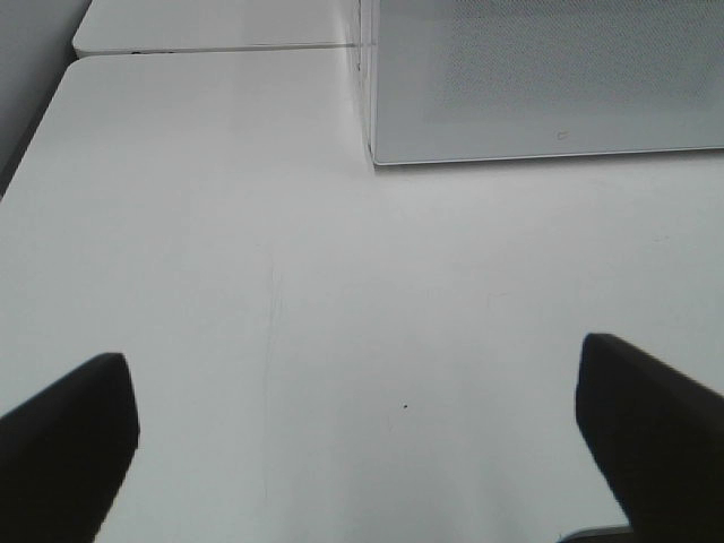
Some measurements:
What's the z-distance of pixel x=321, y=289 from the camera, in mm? It's about 454 mm away.
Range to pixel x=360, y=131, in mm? About 589 mm.
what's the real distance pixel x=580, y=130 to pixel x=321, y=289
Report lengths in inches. ~11.1 in
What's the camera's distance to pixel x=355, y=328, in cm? I'd estimate 42.8 cm.
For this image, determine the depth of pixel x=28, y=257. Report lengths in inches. Around 18.8 in.
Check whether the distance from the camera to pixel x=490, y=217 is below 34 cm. No.
